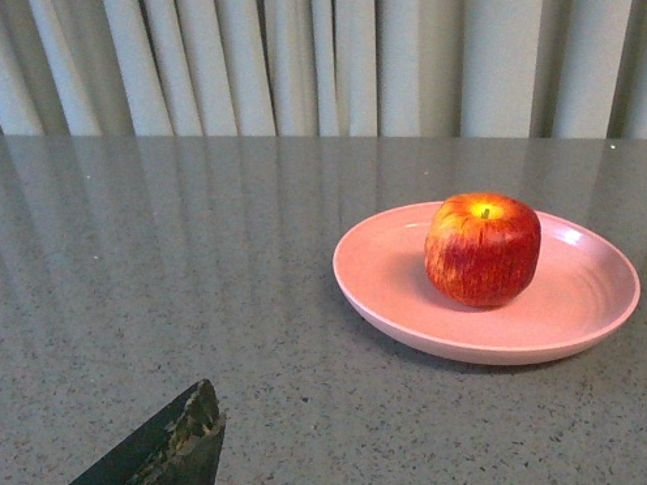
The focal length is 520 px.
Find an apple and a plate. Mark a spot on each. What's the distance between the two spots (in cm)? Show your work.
Apple: pixel (483, 234), depth ≈ 29.5 cm
Plate: pixel (582, 295), depth ≈ 34.3 cm
Difference across the image ≈ 8.4 cm
Depth difference = 34.3 - 29.5 = 4.8 cm
Total distance = √(difference across the image² + depth difference²) = √(8.4² + 4.8²) = 9.7 cm
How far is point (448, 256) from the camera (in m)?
0.303
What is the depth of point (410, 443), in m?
0.242
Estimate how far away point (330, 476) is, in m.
0.225
